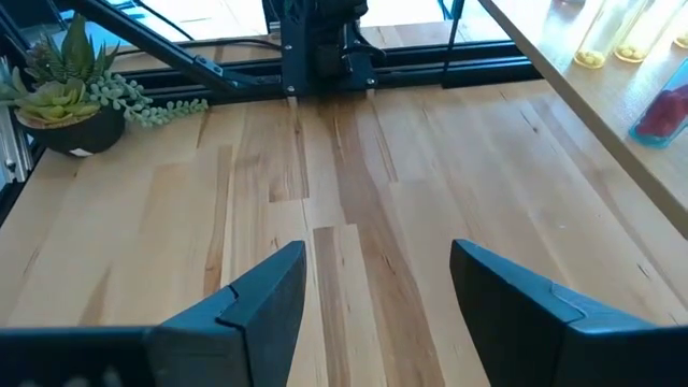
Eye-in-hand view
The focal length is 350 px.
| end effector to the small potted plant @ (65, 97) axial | 27.6 centimeters |
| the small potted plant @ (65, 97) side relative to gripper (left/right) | left |
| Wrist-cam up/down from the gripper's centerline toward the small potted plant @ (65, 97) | up |
